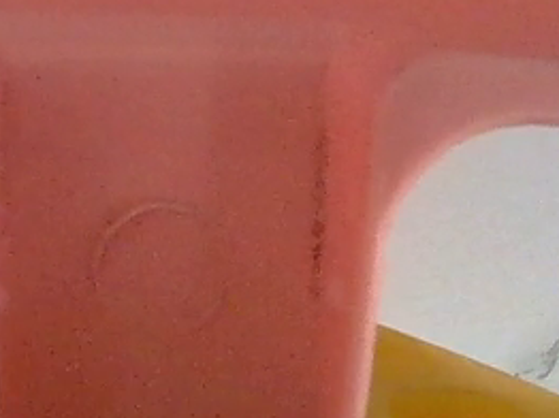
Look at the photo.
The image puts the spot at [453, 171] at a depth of one hundred twenty-one millimetres.
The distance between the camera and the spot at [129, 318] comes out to fifty-five millimetres.
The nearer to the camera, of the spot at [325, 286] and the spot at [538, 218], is the spot at [325, 286].
